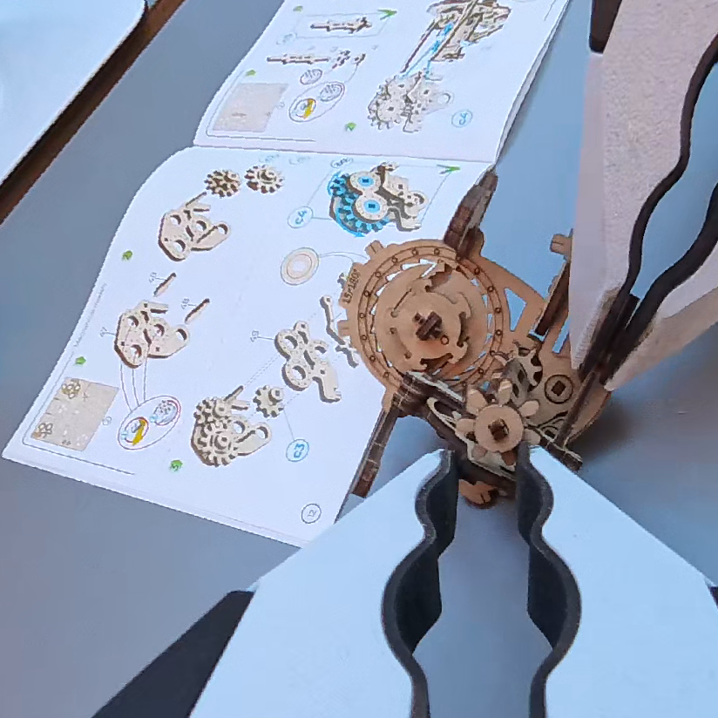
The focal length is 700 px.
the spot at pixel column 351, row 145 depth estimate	0.303 m
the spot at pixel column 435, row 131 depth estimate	0.287 m
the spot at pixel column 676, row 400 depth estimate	0.186 m
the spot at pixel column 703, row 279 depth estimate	0.143 m
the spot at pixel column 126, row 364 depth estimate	0.283 m
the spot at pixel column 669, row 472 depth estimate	0.175 m
